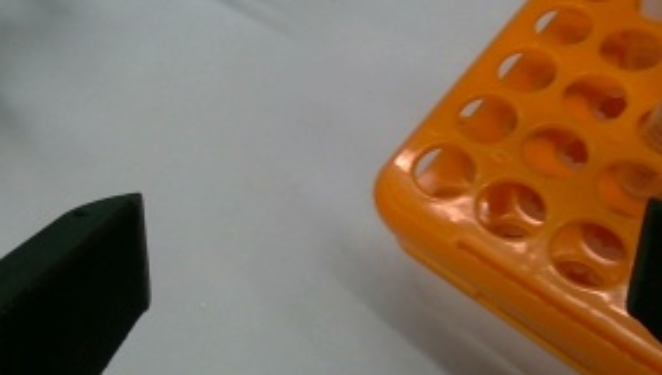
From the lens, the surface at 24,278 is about 6 cm away.
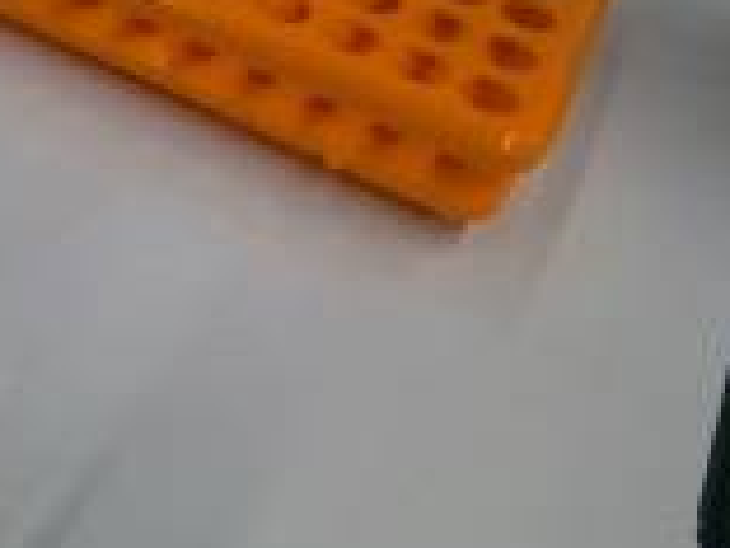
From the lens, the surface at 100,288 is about 29 cm away.
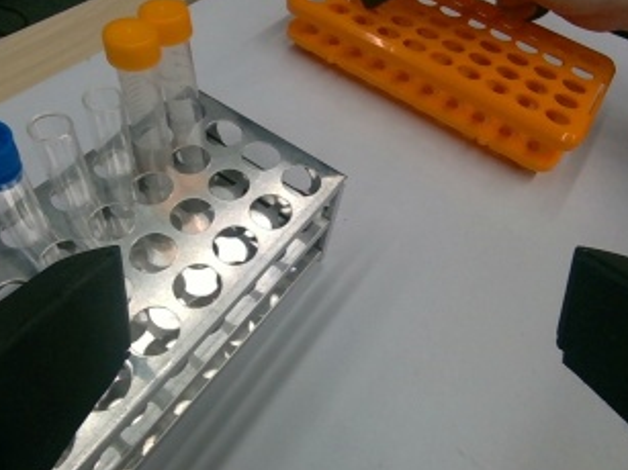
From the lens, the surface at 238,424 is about 21 cm away.
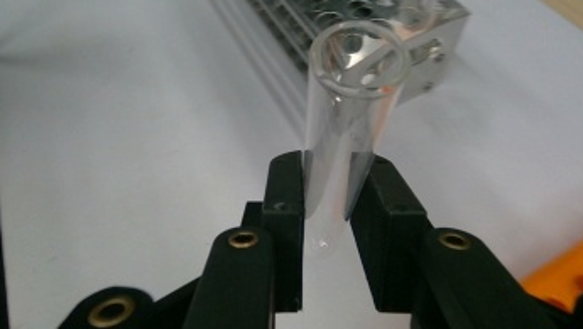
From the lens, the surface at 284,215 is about 7 cm away.
